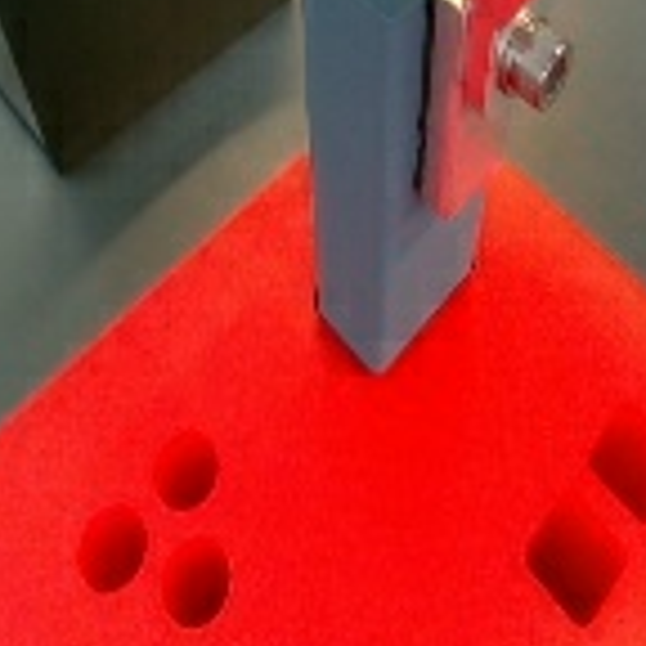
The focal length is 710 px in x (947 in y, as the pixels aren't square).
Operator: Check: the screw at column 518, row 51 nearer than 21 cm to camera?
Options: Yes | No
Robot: Yes
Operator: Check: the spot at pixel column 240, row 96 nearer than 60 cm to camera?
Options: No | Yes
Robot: Yes
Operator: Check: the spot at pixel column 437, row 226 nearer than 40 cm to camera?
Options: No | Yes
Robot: Yes
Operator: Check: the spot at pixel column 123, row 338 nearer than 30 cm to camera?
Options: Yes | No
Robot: Yes
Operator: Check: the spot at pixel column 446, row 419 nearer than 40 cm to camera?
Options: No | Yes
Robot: Yes
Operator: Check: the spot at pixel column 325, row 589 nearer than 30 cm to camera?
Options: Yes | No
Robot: Yes
